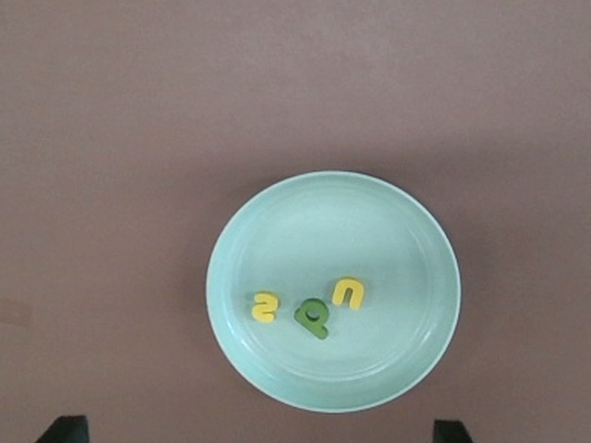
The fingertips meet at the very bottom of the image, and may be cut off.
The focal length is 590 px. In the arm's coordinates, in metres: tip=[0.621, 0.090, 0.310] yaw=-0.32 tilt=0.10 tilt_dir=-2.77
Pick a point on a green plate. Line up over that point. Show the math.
Green plate: at (320, 228)
Going straight down, the gripper lands at: (319, 226)
Gap right in the picture: about 0.002 m
Gap up in the picture: about -0.002 m
Picture right, in the arm's axes = (cos(yaw), sin(yaw)) = (cos(-0.32), sin(-0.32)) = (0.949, -0.315)
Picture up, in the arm's axes = (-sin(yaw), cos(yaw)) = (0.315, 0.949)
Move = gap right * picture right + gap up * picture up = 0.002 * (0.949, -0.315) + (-0.002) * (0.315, 0.949) = (0.001, -0.003) m
Goal = tip + move = (0.621, 0.090) + (0.001, -0.003) = (0.622, 0.087) m
Distance to move = sqrt(0.001^2 + (-0.003)^2) = 0.003 m
Already lined up (within 0.02 m)? 0.003 < 0.02, so yes
